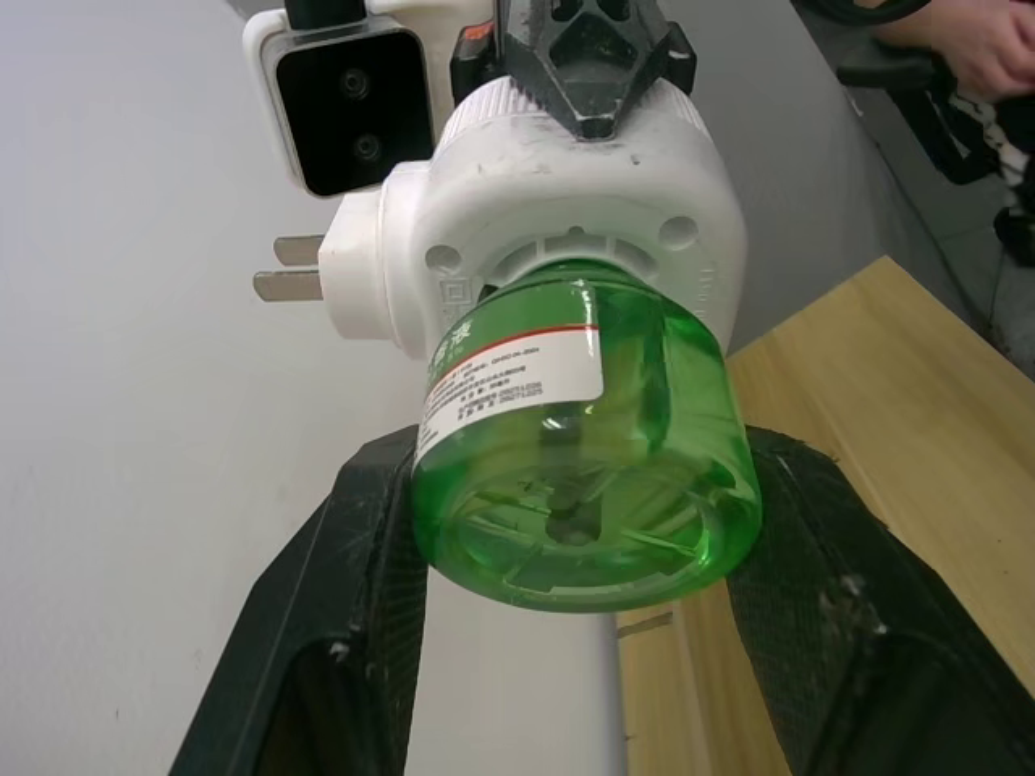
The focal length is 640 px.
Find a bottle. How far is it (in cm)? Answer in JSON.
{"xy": [584, 472], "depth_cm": 6.8}
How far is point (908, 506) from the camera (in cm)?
35.9
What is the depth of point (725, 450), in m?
0.069
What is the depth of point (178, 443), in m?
0.300
